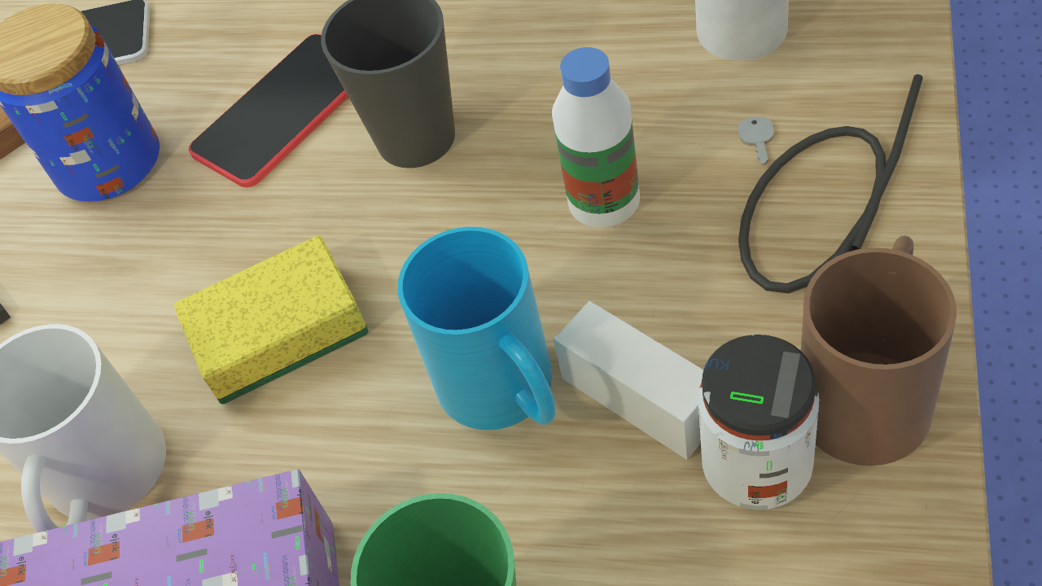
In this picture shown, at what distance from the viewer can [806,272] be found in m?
0.811

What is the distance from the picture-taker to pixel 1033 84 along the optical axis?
1.745m

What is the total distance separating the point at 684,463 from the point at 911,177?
263 mm

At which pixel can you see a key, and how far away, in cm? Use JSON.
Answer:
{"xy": [756, 135], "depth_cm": 88.0}

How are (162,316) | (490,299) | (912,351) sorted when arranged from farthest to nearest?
1. (162,316)
2. (490,299)
3. (912,351)

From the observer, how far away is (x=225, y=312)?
0.817 m

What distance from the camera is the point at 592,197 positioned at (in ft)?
2.729

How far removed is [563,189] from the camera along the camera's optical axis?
0.882 meters

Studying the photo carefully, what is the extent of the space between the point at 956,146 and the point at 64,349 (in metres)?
0.596

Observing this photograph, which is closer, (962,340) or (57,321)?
(962,340)

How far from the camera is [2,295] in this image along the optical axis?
0.901 meters

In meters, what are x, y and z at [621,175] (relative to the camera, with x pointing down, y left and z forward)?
(-0.077, -0.066, 0.821)

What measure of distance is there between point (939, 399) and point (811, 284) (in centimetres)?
13.2

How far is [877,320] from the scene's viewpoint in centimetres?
73.5

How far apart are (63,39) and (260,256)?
197 mm

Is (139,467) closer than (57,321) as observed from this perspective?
Yes

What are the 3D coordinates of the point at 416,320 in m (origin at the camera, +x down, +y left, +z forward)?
(0.015, 0.058, 0.701)

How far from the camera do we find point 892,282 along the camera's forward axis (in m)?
0.702
